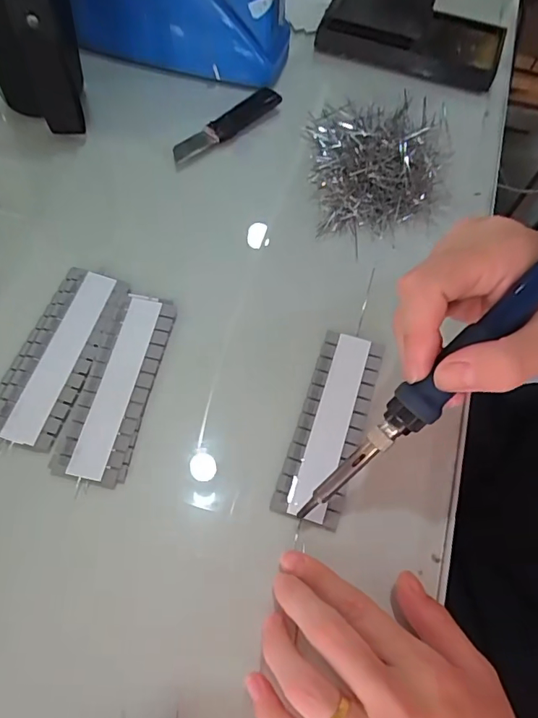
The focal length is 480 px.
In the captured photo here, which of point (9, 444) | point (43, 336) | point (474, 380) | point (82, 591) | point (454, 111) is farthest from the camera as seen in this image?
point (454, 111)

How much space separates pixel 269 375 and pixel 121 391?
0.307 ft

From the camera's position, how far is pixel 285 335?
322 mm

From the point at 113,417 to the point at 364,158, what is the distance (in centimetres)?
27.9

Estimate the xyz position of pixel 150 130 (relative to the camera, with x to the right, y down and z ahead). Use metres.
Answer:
(-0.116, -0.209, 0.487)

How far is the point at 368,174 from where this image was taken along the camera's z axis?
39.3cm

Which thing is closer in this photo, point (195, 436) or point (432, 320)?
point (432, 320)

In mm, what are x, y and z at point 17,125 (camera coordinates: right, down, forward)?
(-204, -181, 401)

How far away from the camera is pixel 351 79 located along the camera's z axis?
47.2cm

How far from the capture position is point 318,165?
392 mm

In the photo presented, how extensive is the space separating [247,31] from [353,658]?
0.46 metres

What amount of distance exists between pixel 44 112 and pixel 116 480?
0.975ft

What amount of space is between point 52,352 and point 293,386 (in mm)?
152

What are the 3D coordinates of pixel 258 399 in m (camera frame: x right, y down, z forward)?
(-0.008, 0.029, 0.299)

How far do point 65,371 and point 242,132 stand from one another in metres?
0.25

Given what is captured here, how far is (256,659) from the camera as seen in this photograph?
0.22m

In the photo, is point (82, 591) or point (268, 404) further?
point (268, 404)

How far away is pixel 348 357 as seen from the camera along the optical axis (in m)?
0.32

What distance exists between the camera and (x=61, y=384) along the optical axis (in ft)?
0.92

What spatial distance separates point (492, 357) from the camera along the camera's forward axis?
0.683ft

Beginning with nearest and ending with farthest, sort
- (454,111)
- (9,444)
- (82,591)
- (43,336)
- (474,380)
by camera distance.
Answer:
(474,380), (82,591), (9,444), (43,336), (454,111)

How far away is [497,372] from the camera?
20.8 cm

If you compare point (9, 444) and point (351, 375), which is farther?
point (351, 375)
